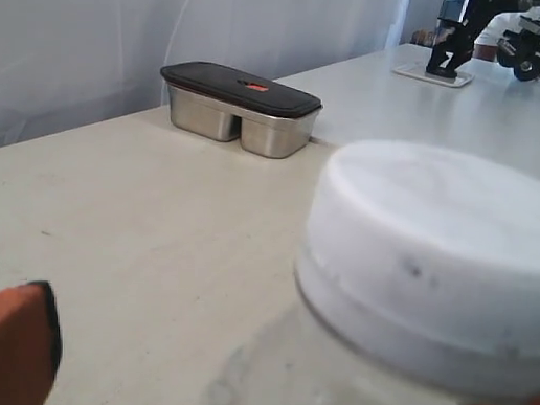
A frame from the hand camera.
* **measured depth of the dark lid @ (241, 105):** 671 mm
